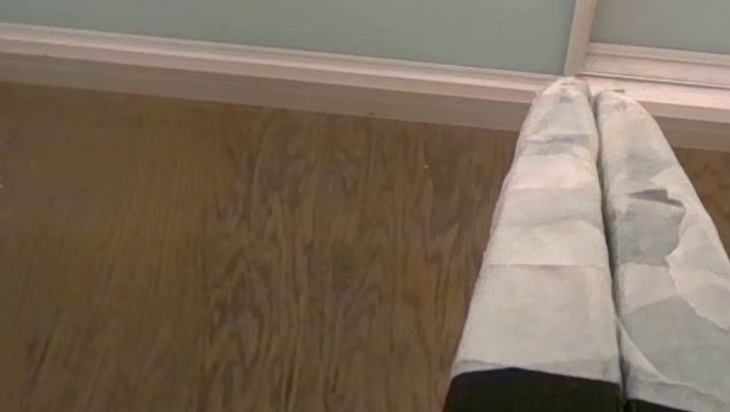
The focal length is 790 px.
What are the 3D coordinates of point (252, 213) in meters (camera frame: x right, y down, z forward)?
(-0.100, 0.005, 0.763)

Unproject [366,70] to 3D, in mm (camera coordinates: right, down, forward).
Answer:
(4, -125, 732)

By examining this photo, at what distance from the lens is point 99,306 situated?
74.8 centimetres

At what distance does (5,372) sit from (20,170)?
0.620 feet

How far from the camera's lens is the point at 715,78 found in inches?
24.96

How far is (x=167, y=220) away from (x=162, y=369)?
0.136 m

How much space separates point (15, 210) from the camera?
0.794 metres

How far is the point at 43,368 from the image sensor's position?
734 millimetres

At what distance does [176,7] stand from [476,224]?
32.1cm

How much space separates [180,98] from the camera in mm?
819

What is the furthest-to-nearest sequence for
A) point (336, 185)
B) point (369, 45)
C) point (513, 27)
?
point (336, 185) > point (369, 45) > point (513, 27)

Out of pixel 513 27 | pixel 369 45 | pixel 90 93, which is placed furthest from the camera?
pixel 90 93

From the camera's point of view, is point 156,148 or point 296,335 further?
point 156,148

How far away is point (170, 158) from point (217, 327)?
175 mm

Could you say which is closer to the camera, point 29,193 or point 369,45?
point 369,45

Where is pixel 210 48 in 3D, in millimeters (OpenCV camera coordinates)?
(-138, -146, 757)

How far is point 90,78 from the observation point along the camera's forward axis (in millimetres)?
822

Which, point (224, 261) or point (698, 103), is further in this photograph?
point (224, 261)

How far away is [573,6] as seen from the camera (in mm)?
583

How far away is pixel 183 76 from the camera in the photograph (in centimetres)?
78.9

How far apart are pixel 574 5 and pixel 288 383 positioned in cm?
39.3

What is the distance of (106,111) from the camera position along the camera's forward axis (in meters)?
0.824

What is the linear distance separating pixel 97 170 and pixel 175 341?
0.189m
